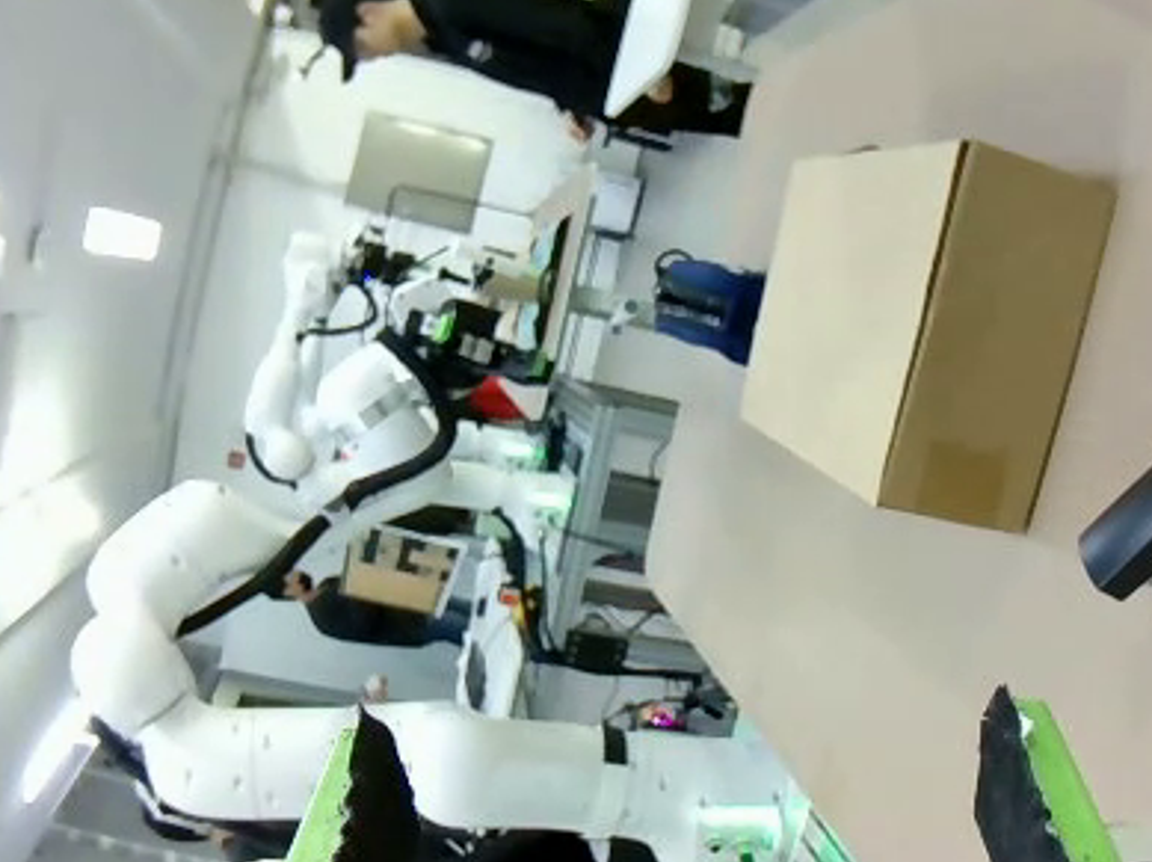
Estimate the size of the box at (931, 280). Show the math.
Actual size ≈ 18.1 cm
Edge pixels: (879, 505), (963, 144)
Size in pixels = √((963 - 879)² + (505 - 144)²) = 371 px
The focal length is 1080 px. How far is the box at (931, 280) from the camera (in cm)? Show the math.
Depth = focal length × actual size / size in pixels = 1080 × 18.1 / 371 = 52.7 cm
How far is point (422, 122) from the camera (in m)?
6.259
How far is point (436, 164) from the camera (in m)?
6.313
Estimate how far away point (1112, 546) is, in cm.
38.3
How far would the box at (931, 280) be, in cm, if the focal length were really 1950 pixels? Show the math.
Depth = focal length × actual size / size in pixels = 1950 × 18.1 / 371 = 95.1 cm
